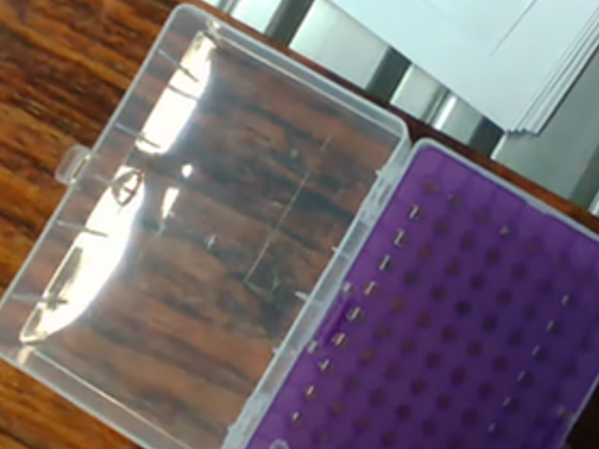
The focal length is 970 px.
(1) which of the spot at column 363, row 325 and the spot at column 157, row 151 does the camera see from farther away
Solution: The spot at column 157, row 151, I'd say.
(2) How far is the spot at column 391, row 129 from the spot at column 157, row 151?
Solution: Approximately 7.9 cm.
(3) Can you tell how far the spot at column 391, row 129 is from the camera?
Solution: That's 32.4 cm.
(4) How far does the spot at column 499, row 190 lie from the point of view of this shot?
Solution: That's 28.3 cm.
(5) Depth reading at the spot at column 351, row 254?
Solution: 28.9 cm, roughly.
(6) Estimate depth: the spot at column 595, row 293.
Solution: I'd estimate 28.1 cm.
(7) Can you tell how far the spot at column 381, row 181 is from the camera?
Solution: Approximately 28.6 cm.
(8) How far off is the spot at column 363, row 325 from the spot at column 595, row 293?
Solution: Roughly 6.9 cm in a straight line.
